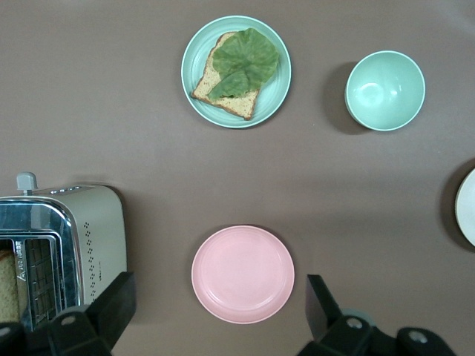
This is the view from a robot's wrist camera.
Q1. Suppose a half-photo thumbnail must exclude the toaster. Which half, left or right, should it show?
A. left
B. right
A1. B. right

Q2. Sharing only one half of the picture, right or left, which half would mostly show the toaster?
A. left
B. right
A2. A. left

